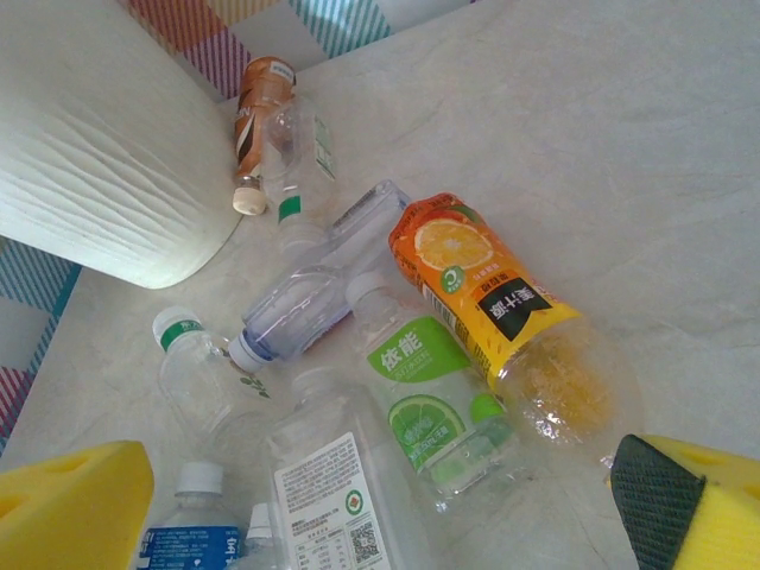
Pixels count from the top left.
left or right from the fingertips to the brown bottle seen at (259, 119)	left
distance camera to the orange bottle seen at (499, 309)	24 cm
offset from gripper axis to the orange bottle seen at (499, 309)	right 6 cm, down 5 cm
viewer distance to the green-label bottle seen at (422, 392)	25 cm
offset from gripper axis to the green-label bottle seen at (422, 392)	right 2 cm, down 9 cm
